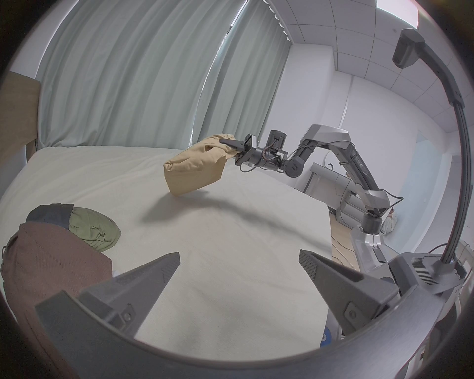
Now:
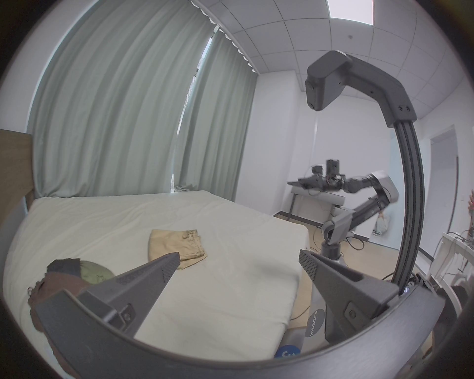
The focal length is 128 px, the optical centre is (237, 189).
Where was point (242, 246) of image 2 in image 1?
[272, 210]
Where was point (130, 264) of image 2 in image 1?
[140, 215]
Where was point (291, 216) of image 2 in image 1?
hidden
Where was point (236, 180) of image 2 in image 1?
hidden
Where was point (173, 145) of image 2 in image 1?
[197, 99]
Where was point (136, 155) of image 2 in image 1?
[156, 104]
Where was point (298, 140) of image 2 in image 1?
[325, 119]
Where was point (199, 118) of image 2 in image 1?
[227, 74]
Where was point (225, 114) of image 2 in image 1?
[254, 77]
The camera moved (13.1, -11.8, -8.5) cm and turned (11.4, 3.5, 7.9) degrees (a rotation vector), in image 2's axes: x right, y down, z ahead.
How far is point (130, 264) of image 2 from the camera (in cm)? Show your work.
In image 1: (140, 215)
Lens distortion: too large to triangulate
Depth ≈ 35.1 cm
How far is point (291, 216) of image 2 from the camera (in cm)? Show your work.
In image 1: hidden, so can't triangulate
Depth ≈ 262.7 cm
